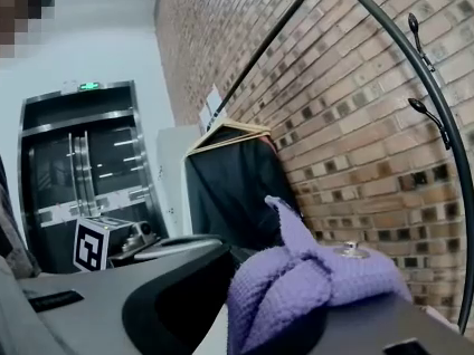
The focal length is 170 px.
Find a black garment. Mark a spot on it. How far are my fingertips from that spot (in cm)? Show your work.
Where the fingertips would meet: pixel (223, 237), depth ~ 10.7 cm
Black garment: pixel (230, 179), depth ~ 80.0 cm
Forward = object depth - fingertip depth = 80.0 - 10.7 = 69.3 cm
Right of the fingertips ~ -0.7 cm
Down from the fingertips ~ 4.8 cm
Straight-line distance = sqrt(forward**2 + right**2 + down**2) = sqrt(69.3**2 + (-0.7)**2 + 4.8**2) = 69.5 cm
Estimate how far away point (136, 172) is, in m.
2.18
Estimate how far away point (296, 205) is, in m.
0.77
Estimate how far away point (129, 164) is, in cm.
216.5
